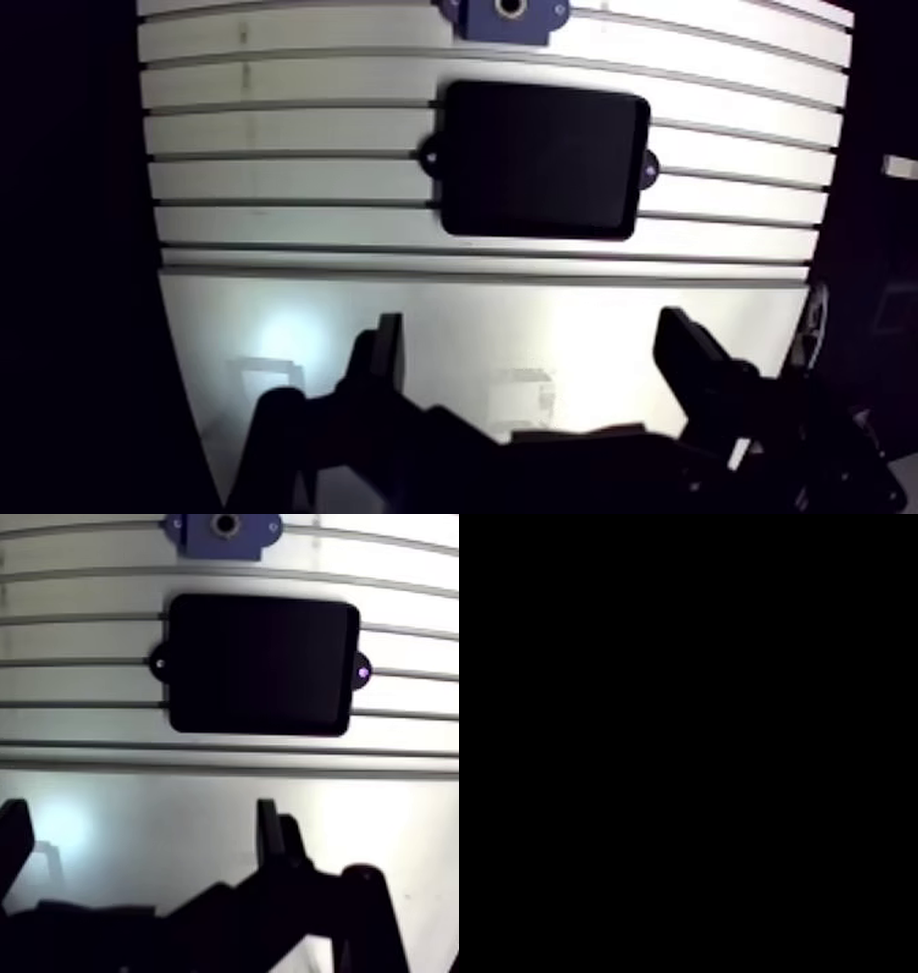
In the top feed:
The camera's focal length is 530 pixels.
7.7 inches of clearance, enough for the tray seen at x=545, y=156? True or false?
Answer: True
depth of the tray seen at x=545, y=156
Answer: Depth: 49.5 centimetres.
